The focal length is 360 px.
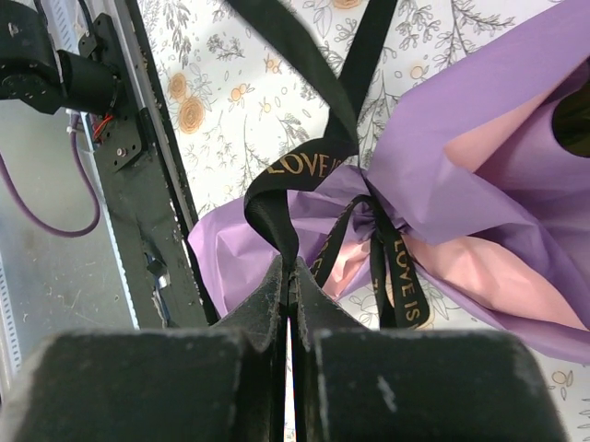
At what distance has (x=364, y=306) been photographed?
290 millimetres

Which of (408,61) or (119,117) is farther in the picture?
(119,117)

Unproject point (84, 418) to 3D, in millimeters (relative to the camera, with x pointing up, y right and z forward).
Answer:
(-16, -17, 29)

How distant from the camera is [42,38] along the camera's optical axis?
13.88 inches

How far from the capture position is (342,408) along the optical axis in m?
0.030

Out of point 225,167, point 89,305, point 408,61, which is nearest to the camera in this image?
point 408,61

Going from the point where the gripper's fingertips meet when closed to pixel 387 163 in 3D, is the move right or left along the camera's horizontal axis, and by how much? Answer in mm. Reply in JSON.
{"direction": "right", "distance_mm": 50}

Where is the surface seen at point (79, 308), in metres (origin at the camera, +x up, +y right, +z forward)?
(-0.123, -0.306, 0.512)

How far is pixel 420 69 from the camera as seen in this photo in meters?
0.262

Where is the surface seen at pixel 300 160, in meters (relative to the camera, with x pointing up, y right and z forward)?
(0.026, 0.003, 0.151)

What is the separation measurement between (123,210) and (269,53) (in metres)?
0.262

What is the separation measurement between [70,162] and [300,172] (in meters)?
0.491

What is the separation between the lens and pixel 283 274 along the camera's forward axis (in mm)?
120

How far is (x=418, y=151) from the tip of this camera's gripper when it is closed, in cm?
8.0

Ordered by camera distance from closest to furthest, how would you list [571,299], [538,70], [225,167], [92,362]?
1. [92,362]
2. [538,70]
3. [571,299]
4. [225,167]

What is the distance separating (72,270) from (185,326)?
0.786 ft

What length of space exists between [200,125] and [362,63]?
0.186 meters

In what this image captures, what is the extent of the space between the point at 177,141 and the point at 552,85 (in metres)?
0.354

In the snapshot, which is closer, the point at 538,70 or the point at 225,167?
the point at 538,70

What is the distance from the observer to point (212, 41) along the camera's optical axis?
37.0 centimetres

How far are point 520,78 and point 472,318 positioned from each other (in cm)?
16.5

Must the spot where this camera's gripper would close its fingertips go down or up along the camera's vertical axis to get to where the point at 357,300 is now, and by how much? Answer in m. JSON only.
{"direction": "down", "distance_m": 0.046}

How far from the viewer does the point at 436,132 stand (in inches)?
6.35

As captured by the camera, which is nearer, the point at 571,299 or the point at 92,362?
the point at 92,362

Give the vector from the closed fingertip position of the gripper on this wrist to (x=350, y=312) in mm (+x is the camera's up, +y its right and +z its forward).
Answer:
(-57, 49, 147)

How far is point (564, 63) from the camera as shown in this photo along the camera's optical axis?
0.133m

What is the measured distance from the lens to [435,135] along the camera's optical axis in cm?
16.1
